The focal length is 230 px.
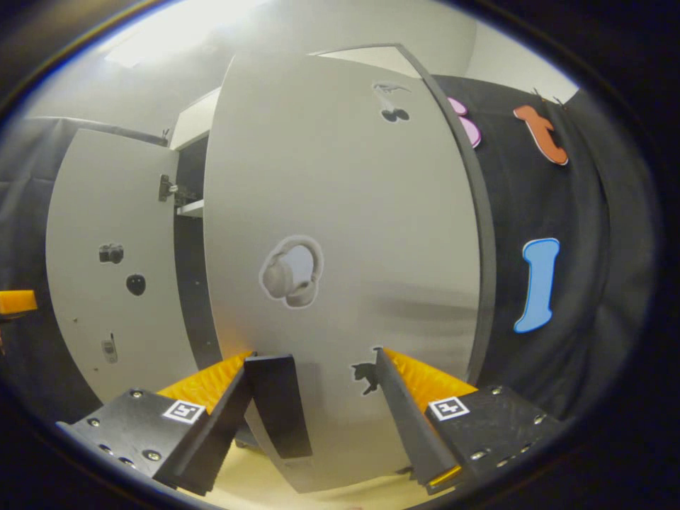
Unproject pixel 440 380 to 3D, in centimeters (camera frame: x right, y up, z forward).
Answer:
(5.7, -7.6, 9.8)

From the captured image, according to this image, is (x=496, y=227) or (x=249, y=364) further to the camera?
(x=496, y=227)

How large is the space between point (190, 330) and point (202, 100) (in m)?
0.598

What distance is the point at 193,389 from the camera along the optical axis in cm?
7.7

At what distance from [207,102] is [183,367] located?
2.146 ft

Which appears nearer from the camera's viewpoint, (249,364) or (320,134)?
(249,364)

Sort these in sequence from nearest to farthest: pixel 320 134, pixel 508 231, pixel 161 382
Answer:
pixel 320 134 < pixel 161 382 < pixel 508 231

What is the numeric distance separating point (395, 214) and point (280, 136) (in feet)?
0.392

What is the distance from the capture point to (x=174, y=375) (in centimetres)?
29.2

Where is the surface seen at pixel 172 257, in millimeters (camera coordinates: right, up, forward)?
(-324, -4, 355)

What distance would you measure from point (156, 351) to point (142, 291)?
0.425 ft

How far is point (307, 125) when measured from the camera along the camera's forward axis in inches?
6.40

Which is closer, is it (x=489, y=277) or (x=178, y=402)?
(x=178, y=402)

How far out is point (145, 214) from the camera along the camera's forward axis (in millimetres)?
291

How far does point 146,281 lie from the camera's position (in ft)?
0.946

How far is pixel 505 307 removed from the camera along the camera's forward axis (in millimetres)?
475

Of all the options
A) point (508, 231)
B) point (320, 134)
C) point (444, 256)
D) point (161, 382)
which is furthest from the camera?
point (508, 231)

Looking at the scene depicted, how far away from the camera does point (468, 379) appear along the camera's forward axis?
211 mm

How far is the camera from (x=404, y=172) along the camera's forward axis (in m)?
0.187

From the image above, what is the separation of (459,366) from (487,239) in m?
0.164

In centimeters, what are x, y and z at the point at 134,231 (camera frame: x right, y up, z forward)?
(-34.8, 4.9, 26.9)

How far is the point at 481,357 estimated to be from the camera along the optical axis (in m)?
0.209

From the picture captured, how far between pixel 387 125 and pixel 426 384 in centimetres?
23.7
